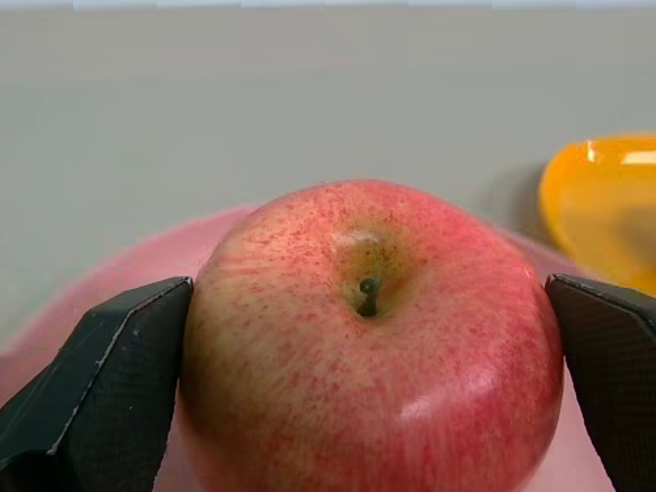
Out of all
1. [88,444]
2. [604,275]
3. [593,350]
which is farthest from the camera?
[604,275]

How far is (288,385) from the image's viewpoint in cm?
7.6

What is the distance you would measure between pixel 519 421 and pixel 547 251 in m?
0.145

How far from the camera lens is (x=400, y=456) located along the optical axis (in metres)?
0.072

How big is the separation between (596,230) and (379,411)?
204mm

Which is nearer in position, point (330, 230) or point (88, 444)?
point (88, 444)

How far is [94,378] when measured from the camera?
0.064 metres

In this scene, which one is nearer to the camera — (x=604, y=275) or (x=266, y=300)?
(x=266, y=300)

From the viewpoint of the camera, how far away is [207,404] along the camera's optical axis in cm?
8.2

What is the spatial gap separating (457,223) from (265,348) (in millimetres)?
49

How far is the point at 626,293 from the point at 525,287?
17 millimetres

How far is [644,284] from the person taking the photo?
21.1 centimetres

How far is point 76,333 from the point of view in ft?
0.233

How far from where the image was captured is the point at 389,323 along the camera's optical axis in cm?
8.6

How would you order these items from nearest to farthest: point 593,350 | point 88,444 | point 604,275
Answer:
point 88,444
point 593,350
point 604,275

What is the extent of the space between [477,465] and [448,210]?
53 mm

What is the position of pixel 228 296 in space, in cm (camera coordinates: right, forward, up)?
(-1.7, 8.8, -0.9)

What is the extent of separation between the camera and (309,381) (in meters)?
0.076

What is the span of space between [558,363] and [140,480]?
7.1cm

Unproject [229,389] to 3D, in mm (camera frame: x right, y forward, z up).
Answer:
(-15, 80, -22)

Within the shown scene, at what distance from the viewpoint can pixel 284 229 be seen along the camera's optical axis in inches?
3.89

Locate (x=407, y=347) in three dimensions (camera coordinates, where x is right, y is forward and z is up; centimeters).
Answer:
(1.2, 8.0, -1.6)

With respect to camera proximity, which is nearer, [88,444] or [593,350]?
[88,444]
